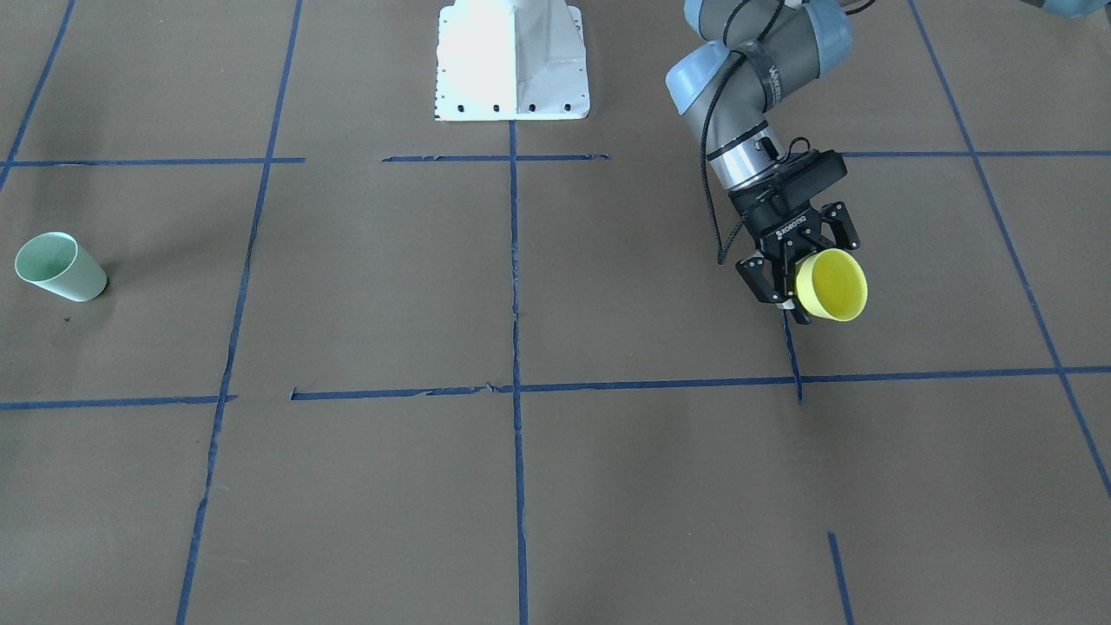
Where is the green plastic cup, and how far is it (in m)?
(52, 260), 0.833 m
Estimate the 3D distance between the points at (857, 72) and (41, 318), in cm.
139.6
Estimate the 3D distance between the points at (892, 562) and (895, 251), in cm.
47.7
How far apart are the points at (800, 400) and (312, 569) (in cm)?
67.8
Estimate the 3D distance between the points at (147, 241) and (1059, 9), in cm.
125.9
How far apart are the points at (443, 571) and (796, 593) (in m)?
0.434
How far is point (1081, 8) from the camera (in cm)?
70.5
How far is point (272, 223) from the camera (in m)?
0.926
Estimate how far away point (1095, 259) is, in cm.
96.7
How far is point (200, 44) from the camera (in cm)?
106.9
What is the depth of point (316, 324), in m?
0.857
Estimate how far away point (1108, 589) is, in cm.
75.6
